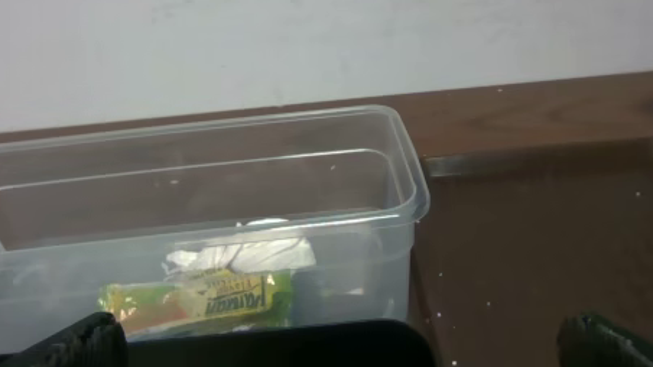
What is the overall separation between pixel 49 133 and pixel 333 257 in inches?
20.98

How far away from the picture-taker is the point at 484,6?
0.561m

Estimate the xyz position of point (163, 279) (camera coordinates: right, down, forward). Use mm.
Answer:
(-83, 49, 245)

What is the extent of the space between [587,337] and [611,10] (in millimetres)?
625

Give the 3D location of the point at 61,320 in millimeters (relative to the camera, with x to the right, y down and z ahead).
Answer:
(-146, 75, 262)

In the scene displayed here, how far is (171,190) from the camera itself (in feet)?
1.211

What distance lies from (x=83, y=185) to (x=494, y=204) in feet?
1.081

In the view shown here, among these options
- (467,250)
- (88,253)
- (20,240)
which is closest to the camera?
(88,253)

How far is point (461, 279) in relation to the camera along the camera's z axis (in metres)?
0.326

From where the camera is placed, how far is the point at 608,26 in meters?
0.576

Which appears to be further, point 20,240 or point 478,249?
point 20,240

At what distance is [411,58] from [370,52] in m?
0.053

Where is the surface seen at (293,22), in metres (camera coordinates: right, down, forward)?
(-0.039, -0.196, 0.565)

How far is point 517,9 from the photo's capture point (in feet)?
1.847

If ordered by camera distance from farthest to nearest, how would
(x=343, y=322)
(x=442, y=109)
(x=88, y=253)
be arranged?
1. (x=442, y=109)
2. (x=343, y=322)
3. (x=88, y=253)

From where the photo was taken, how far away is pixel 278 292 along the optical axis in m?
0.259

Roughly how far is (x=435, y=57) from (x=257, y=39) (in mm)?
225

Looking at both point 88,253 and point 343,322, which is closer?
point 88,253

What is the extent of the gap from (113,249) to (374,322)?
0.139 m

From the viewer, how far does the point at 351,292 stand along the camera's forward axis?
0.861 feet

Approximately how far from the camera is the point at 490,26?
0.574 meters

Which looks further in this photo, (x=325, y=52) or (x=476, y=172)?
(x=325, y=52)

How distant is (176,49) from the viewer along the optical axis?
22.84 inches
